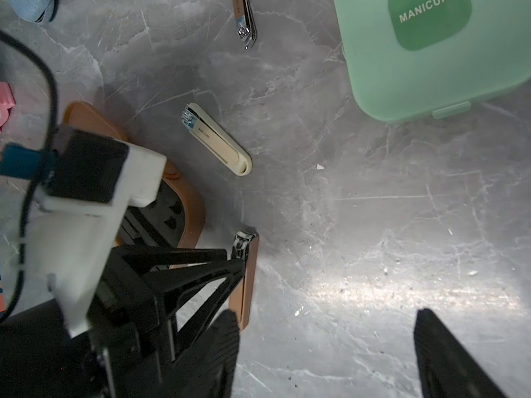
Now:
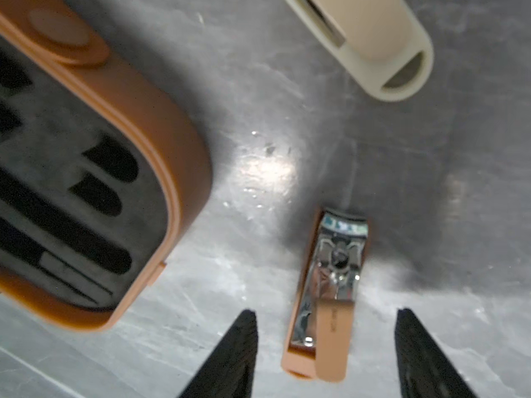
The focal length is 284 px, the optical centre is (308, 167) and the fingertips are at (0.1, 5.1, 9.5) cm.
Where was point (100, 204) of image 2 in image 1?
[171, 225]
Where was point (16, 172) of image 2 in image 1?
[151, 221]
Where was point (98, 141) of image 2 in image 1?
[174, 203]
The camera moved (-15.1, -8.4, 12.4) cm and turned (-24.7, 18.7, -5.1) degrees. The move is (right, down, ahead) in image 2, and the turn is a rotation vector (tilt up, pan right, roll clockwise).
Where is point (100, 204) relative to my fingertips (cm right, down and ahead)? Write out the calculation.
Same point in image 1: (171, 225)
Lens distortion: small
Corrected for the turn = (171, 225) rotated by (24.7, -18.7, 5.1) degrees = (24, 77)
Disparity in y = 77 - 204 = -127 px
Pixels from centre = 77 - 167 = -90 px
Depth = (focal length * move down - pixels from centre * move ahead) / disparity = (284 * (-8.4) - (-90) * 12.4) / (-127) = (-2385.6 - (-1116)) / (-127) = -1269.6 / (-127) = 10.0 cm
Right of the camera = (x - centre x) * depth / focal length = (100 - 308) * 10.0 / 284 = -7.3 cm
Down from the camera = (y - centre y) * depth / focal length = (204 - 167) * 10.0 / 284 = 1.3 cm
Offset = (right, down, depth) - fingertips = (-7.3, 1.3, 10.0) - (0.1, 5.1, 9.5) = (-7.4, -3.8, 0.5) cm
Between the fingers? no
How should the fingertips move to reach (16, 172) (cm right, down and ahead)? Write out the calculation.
Same point in image 1: (151, 221)
Lens distortion: small, but non-square pixels can throw off triangulation
Depth: about 9.0 cm
Right of the camera = (x - centre x) * depth / focal length = (16 - 308) * 9.0 / 284 = -9.3 cm
Down from the camera = (y - centre y) * depth / focal length = (172 - 167) * 9.0 / 284 = 0.2 cm
Offset = (right, down, depth) - fingertips = (-9.3, 0.2, 9.0) - (0.1, 5.1, 9.5) = (-9.4, -4.9, -0.5) cm
Between the fingers? no
